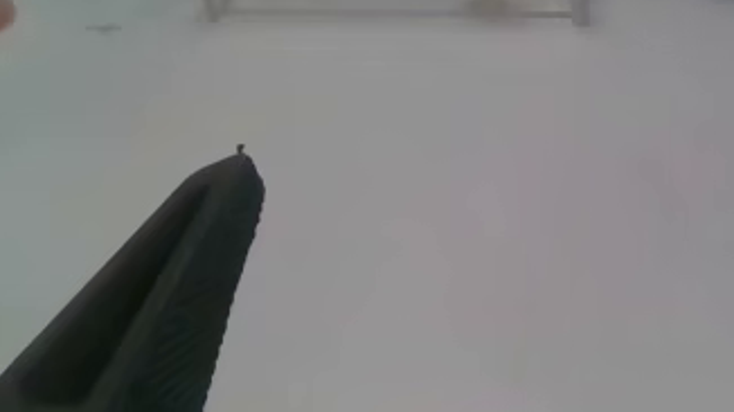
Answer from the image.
Operator: The point at column 1, row 131 vs the point at column 284, row 345: is the first one nearer the camera?
Robot: no
Operator: I want the one farther from the camera, the point at column 345, row 88 or the point at column 19, row 217.
Robot: the point at column 345, row 88
Operator: depth from camera for the point at column 559, row 82
Robot: approximately 39.5cm
Operator: Estimate the camera's range to the point at column 64, row 217.
Robot: approximately 34.7cm
Operator: Length of the straight line joining the point at column 284, row 345 and the point at column 1, row 131?
Robot: approximately 21.6cm
Operator: Compute the depth of the point at column 237, row 397 in camera coordinates.
Robot: approximately 26.5cm
Operator: distance from the point at column 345, row 88 to the point at column 64, row 217?
Robot: approximately 15.2cm
Operator: How much distance lies between the point at column 237, row 397 and the point at column 559, row 82, point to point?
Robot: approximately 24.2cm
